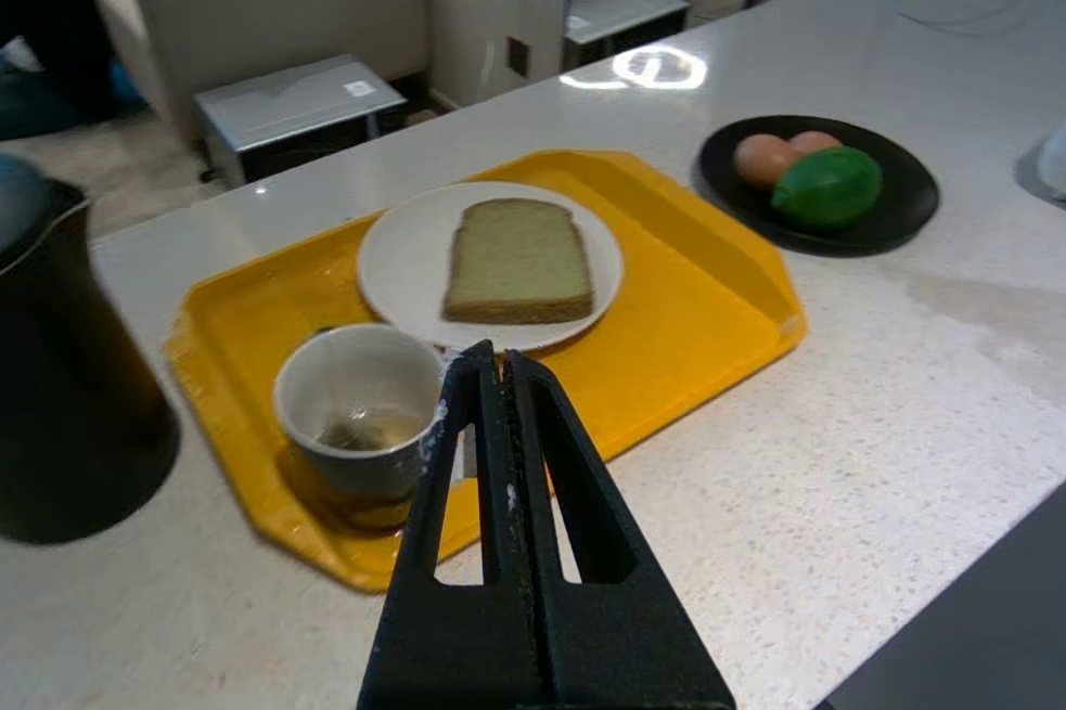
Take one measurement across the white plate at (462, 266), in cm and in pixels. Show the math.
Real size ≈ 20.6 cm
Edges: (358, 266), (623, 266)
Size in pixels = 623 - 358 = 265 px
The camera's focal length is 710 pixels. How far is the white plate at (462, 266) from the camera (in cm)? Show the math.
Depth = focal length * real size / size in pixels = 710 * 20.6 / 265 = 55.2 cm
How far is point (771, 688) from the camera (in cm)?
36.0
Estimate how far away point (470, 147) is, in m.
0.690
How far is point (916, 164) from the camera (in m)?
0.628
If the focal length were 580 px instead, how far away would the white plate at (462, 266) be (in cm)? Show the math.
Depth = focal length * real size / size in pixels = 580 * 20.6 / 265 = 45.1 cm
